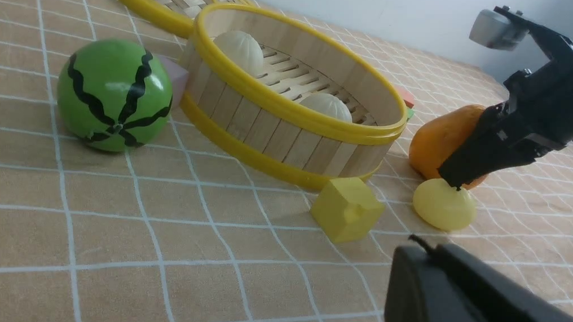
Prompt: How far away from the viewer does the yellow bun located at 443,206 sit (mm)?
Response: 445 mm.

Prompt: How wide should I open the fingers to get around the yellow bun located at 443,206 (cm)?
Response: I'd estimate 3.9 cm.

